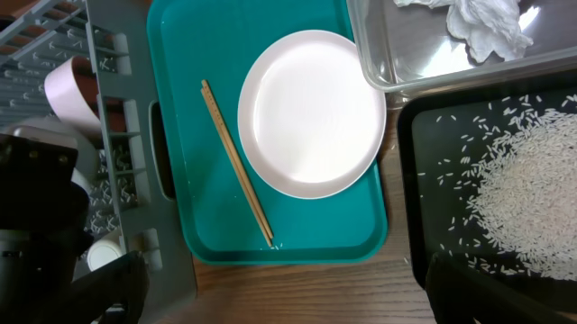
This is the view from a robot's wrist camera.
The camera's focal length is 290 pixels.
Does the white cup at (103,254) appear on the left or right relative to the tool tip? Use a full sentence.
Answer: To center on the white cup at (103,254), the arm must translate left.
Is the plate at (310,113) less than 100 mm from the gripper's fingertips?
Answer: No.
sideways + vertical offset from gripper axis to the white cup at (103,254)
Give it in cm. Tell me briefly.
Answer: Go 24.8 cm to the left and 20.6 cm down.
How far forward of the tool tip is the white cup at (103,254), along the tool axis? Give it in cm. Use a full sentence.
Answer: To be level with the white cup at (103,254), the gripper must still advance 23.0 cm.
